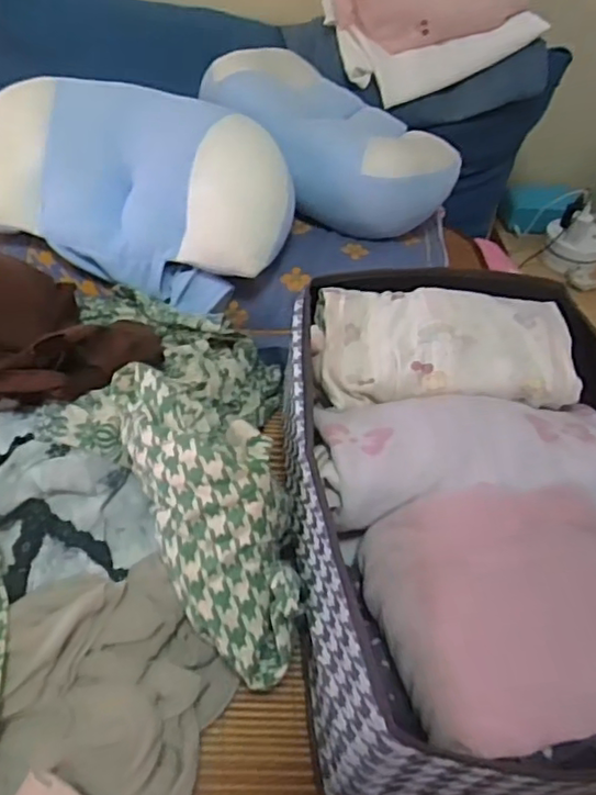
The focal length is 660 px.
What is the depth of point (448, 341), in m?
0.603
